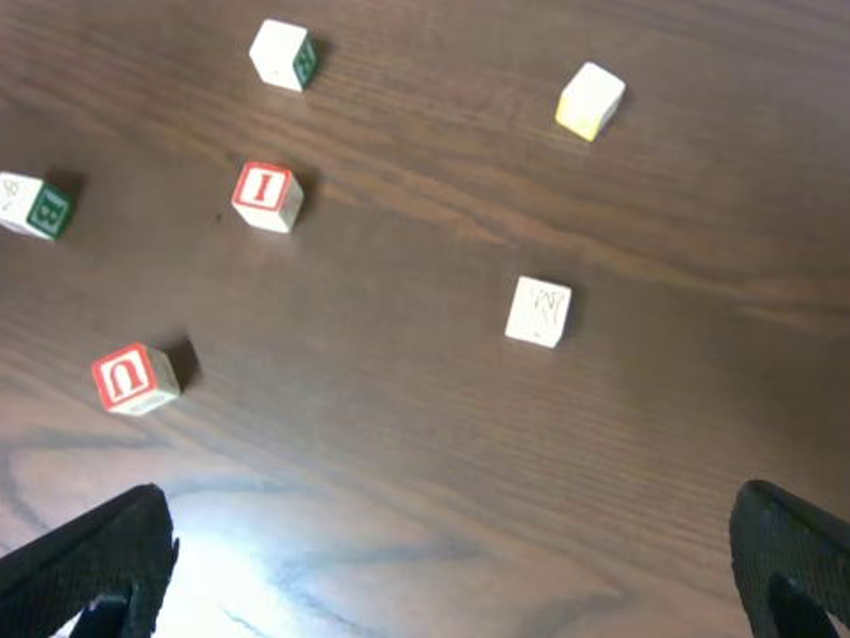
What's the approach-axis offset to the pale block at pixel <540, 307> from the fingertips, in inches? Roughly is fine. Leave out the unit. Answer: 9
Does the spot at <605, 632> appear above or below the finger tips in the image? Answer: below
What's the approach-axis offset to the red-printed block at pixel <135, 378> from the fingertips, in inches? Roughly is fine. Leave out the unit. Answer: 8
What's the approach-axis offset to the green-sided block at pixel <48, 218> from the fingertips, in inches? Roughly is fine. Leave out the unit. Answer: 11
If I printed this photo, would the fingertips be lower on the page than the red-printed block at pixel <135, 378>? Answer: yes
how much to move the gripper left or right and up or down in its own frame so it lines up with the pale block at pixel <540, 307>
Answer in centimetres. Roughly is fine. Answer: 5 right, then 6 down
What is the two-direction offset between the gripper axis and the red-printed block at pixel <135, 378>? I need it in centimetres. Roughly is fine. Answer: 17 left, then 9 down
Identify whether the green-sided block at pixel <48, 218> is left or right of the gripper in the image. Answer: left
